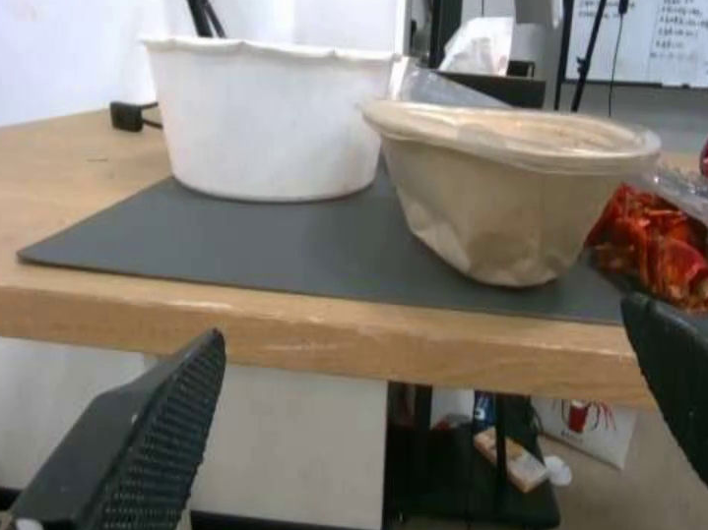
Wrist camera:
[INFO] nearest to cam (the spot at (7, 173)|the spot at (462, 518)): the spot at (7, 173)
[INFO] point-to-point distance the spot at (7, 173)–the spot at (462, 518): 1.026 meters
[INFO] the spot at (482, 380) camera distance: 0.231 meters
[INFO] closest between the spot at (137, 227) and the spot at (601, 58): the spot at (137, 227)
